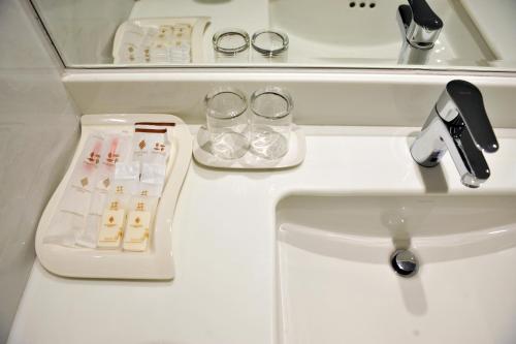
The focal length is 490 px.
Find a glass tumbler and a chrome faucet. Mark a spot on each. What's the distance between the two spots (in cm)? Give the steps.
Glass tumbler: pixel (227, 122), depth ≈ 75.5 cm
Chrome faucet: pixel (457, 133), depth ≈ 65.2 cm
Offset in the image plane ≈ 31.4 cm
Depth offset = 75.5 - 65.2 = 10.3 cm
Straight-line distance = sqrt(offset in the image plane^2 + depth offset^2) = sqrt(31.4^2 + 10.3^2) = 33.0 cm
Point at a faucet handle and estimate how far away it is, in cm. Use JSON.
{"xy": [468, 114], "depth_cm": 61.8}
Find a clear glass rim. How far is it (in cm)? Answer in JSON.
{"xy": [228, 113], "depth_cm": 73.7}
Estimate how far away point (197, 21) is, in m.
0.859
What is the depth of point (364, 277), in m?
0.761
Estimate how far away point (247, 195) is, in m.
0.711
